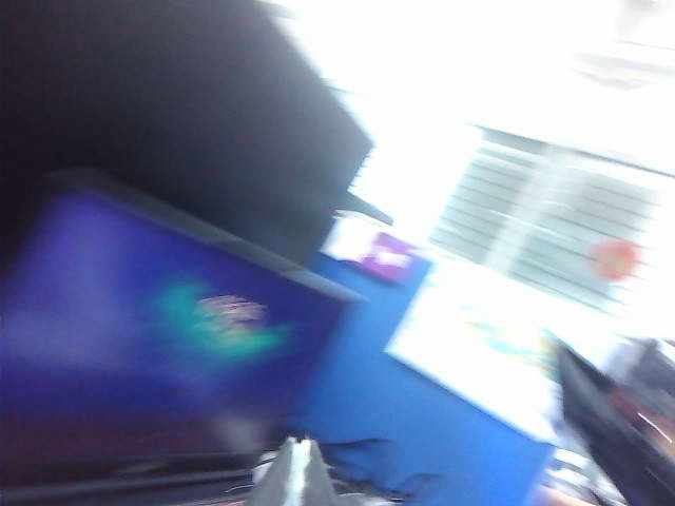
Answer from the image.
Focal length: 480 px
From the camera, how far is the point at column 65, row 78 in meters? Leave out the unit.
0.388
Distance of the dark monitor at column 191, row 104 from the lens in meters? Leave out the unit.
0.486
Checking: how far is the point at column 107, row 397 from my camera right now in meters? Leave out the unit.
0.398
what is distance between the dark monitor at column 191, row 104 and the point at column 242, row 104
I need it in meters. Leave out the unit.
0.066
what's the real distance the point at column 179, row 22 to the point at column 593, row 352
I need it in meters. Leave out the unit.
0.709
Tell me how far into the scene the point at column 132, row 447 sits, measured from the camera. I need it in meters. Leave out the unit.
0.437
